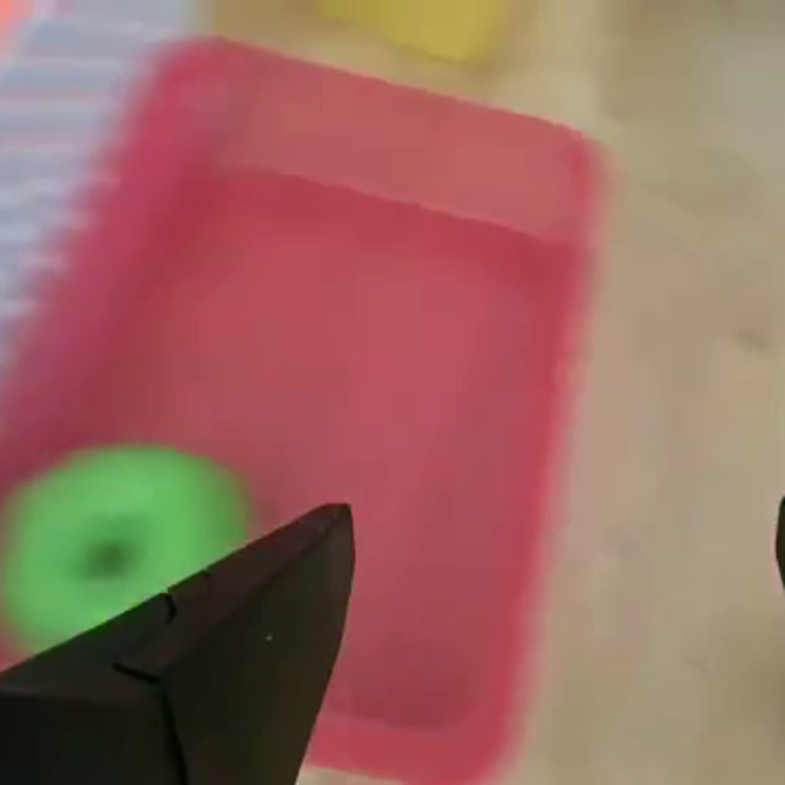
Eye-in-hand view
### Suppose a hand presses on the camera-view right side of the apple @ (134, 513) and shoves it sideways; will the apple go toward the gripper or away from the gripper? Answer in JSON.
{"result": "away from the gripper"}

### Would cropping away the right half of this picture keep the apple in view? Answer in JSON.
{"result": "yes"}

